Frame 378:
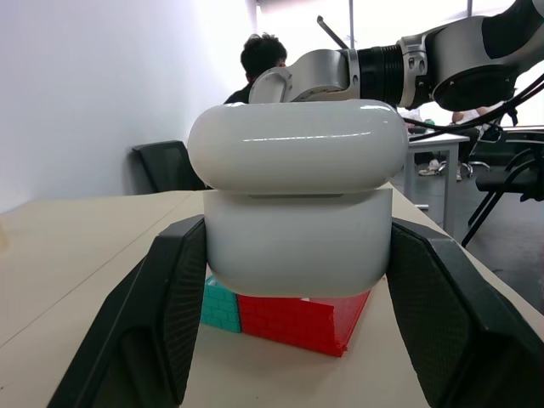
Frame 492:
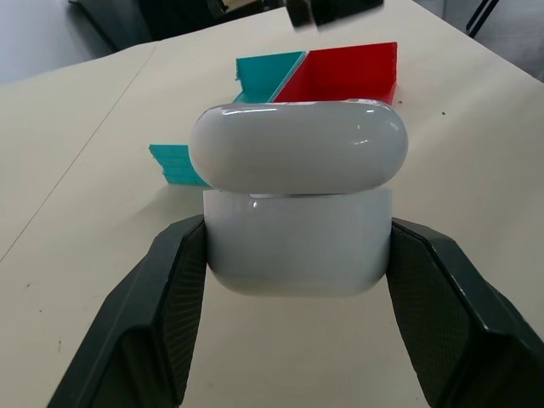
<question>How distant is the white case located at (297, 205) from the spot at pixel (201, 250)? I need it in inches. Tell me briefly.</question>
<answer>Roughly 1 inch.</answer>
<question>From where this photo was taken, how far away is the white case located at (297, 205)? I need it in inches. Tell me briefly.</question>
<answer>Roughly 3 inches from the viewpoint.</answer>
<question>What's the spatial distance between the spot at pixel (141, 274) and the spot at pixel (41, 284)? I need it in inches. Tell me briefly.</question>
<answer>Approximately 10 inches.</answer>
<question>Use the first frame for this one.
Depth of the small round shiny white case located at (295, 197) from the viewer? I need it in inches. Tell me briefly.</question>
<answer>3 inches from the camera.</answer>
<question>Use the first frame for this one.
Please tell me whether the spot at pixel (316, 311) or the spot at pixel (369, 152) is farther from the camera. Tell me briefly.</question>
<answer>Looks like the spot at pixel (316, 311).</answer>
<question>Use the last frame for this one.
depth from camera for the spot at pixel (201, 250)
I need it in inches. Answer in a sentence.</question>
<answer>The spot at pixel (201, 250) sits about 4 inches away.</answer>
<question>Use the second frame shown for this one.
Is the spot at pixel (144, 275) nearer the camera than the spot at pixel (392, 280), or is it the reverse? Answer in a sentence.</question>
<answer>That would be the spot at pixel (144, 275).</answer>
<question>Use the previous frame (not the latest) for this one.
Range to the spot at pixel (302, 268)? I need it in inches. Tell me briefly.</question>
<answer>About 3 inches from the camera.</answer>
